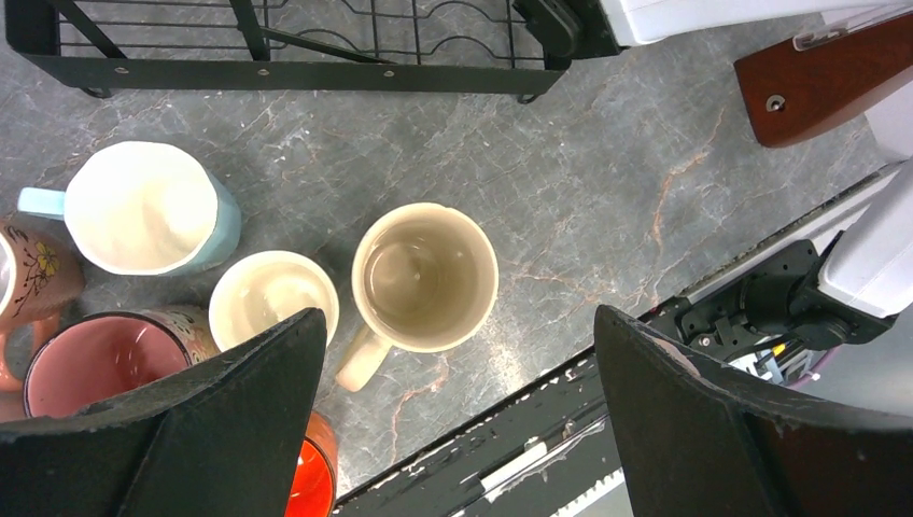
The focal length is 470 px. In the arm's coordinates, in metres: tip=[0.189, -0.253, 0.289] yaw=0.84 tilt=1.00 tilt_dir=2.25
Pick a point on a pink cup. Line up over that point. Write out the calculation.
Pink cup: at (118, 350)
Spot straight below the gripper: (389, 310)
Offset right in the image ≈ -0.204 m
Offset up in the image ≈ -0.029 m
Image right, in the arm's axes = (cos(yaw), sin(yaw)) = (cos(0.84), sin(0.84)) = (0.667, 0.745)
Image up, in the arm's axes = (-sin(yaw), cos(yaw)) = (-0.745, 0.667)
Move = offset right × image right + offset up × image up = -0.204 × (0.667, 0.745) + (-0.029) × (-0.745, 0.667) = (-0.114, -0.171) m
Target = tip + move = (0.189, -0.253) + (-0.114, -0.171) = (0.075, -0.424) m
Distance to move = √((-0.114)² + (-0.171)²) = 0.206 m
Lined up already (within 0.02 m)? 0.206 ≥ 0.02, so no
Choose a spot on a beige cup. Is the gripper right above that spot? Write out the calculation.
Beige cup: at (426, 263)
Spot straight below the gripper: (389, 310)
Offset right in the image ≈ 0.033 m
Offset up in the image ≈ 0.042 m
Image right, in the arm's axes = (cos(yaw), sin(yaw)) = (cos(0.84), sin(0.84)) = (0.667, 0.745)
Image up, in the arm's axes = (-sin(yaw), cos(yaw)) = (-0.745, 0.667)
Move = offset right × image right + offset up × image up = 0.033 × (0.667, 0.745) + 0.042 × (-0.745, 0.667) = (-0.009, 0.053) m
Target = tip + move = (0.189, -0.253) + (-0.009, 0.053) = (0.180, -0.200) m
Distance to move = √((-0.009)² + 0.053²) = 0.054 m
Lined up (within 0.02 m)? 0.054 ≥ 0.02, so no
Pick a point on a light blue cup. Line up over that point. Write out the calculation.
Light blue cup: at (146, 210)
Spot straight below the gripper: (389, 310)
Offset right in the image ≈ -0.186 m
Offset up in the image ≈ 0.077 m
Image right, in the arm's axes = (cos(yaw), sin(yaw)) = (cos(0.84), sin(0.84)) = (0.667, 0.745)
Image up, in the arm's axes = (-sin(yaw), cos(yaw)) = (-0.745, 0.667)
Move = offset right × image right + offset up × image up = -0.186 × (0.667, 0.745) + 0.077 × (-0.745, 0.667) = (-0.181, -0.087) m
Target = tip + move = (0.189, -0.253) + (-0.181, -0.087) = (0.008, -0.340) m
Distance to move = √((-0.181)² + (-0.087)²) = 0.201 m
Lined up already (within 0.02 m)? 0.201 ≥ 0.02, so no
